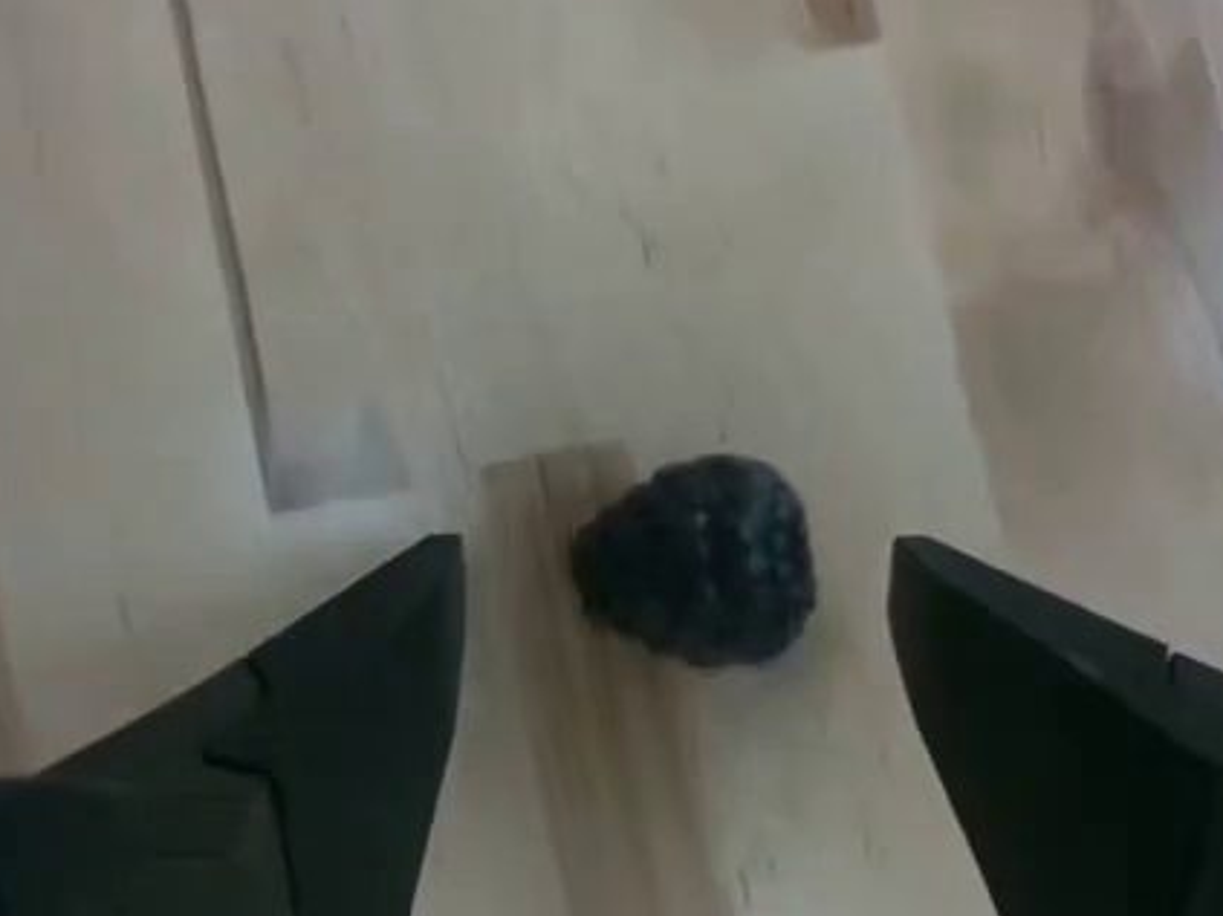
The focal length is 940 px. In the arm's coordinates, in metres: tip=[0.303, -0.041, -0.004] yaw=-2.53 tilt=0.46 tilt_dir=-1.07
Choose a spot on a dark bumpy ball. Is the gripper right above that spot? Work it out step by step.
Dark bumpy ball: pixel (692, 559)
Where the gripper would land: (707, 577)
Error right in the picture: about -0.002 m
Error up in the picture: about 0.003 m
Picture right, in the arm's axes = (cos(yaw), sin(yaw)) = (cos(-2.53), sin(-2.53)) = (-0.819, -0.574)
Picture up, in the arm's axes = (-sin(yaw), cos(yaw)) = (0.574, -0.819)
Move = error right * picture right + error up * picture up = -0.002 * (-0.819, -0.574) + 0.003 * (0.574, -0.819) = (0.003, -0.001) m
Goal = tip + move = (0.303, -0.041) + (0.003, -0.001) = (0.306, -0.042) m
Distance to move = sqrt(0.003^2 + (-0.001)^2) = 0.003 m
Lined up (within 0.02 m)? 0.003 < 0.02, so yes
